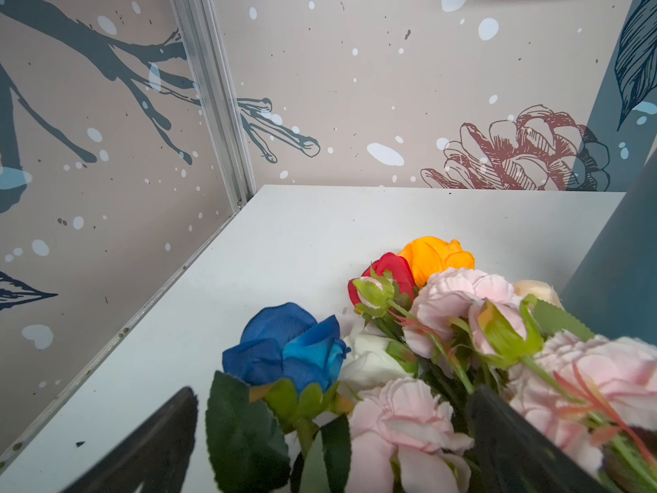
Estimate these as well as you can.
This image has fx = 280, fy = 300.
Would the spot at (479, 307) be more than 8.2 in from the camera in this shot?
No

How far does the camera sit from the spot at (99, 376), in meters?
Around 0.239 m.

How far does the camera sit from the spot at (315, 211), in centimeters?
42.7 cm, roughly.

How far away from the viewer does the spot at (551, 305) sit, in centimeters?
It's 17.5 cm away.

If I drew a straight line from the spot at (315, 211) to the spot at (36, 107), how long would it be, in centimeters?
I'd say 30.7 cm.

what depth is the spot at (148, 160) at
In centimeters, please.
I'd say 36.0 cm.

